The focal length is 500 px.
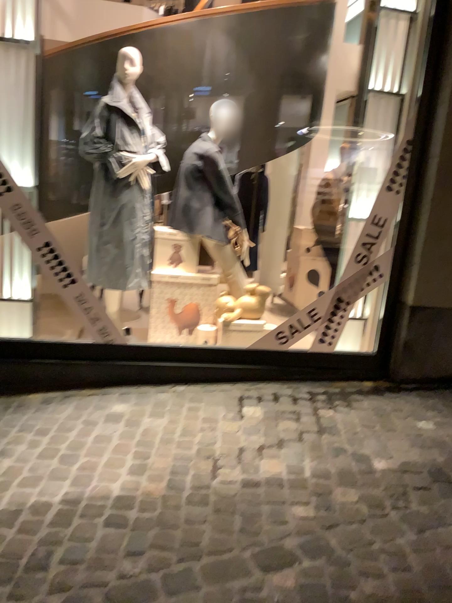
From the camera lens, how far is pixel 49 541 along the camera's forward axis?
184cm

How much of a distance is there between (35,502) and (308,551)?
3.62 feet

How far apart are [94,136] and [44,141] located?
56 cm

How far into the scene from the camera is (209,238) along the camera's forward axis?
3434mm

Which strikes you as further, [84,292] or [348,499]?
[84,292]

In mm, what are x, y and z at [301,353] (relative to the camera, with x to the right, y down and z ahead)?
(493, 378, 3240)

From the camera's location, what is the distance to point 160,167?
3420 millimetres

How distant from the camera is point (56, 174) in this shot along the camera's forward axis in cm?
347

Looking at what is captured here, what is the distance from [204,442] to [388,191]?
189 cm

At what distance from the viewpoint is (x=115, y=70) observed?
3254 millimetres

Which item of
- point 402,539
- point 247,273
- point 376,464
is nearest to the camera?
point 402,539

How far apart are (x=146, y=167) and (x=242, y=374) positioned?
4.91 ft

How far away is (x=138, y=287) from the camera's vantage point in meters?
3.36

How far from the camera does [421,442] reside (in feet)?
8.55

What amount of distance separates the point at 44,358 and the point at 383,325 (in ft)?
7.05

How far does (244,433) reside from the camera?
8.66 feet

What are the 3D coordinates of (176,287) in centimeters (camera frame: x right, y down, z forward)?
(-33, -5, 344)

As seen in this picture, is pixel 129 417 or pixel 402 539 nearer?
pixel 402 539

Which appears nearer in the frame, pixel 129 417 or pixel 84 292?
pixel 129 417

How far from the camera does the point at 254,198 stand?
3467 millimetres

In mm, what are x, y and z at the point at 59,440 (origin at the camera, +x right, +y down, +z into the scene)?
(-827, 724, 2490)

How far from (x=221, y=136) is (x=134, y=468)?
2.18m

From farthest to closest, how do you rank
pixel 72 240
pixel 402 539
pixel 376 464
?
pixel 72 240
pixel 376 464
pixel 402 539
